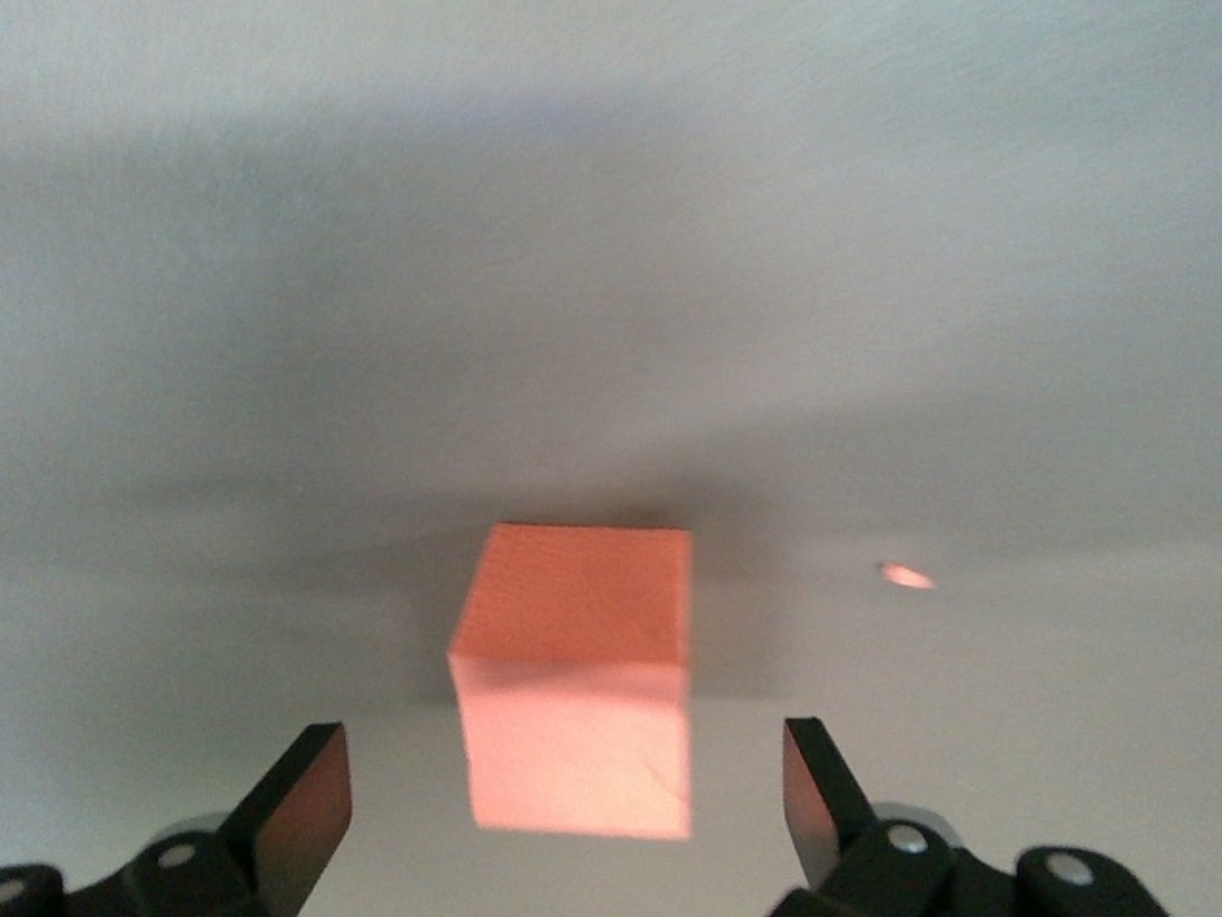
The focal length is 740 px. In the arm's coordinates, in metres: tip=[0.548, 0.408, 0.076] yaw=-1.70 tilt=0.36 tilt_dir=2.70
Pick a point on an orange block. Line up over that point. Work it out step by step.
Orange block: pixel (569, 639)
Going straight down, the gripper lands at: (579, 670)
Offset right in the picture ≈ -0.003 m
Offset up in the picture ≈ 0.003 m
Picture right, in the arm's axes = (cos(yaw), sin(yaw)) = (cos(-1.70), sin(-1.70)) = (-0.129, -0.992)
Picture up, in the arm's axes = (-sin(yaw), cos(yaw)) = (0.992, -0.129)
Move = offset right × picture right + offset up × picture up = -0.003 × (-0.129, -0.992) + 0.003 × (0.992, -0.129) = (0.003, 0.003) m
Goal = tip + move = (0.548, 0.408) + (0.003, 0.003) = (0.551, 0.411) m
Length of the move = √(0.003² + 0.003²) = 0.004 m
Lined up already (within 0.02 m)? 0.004 < 0.02, so yes
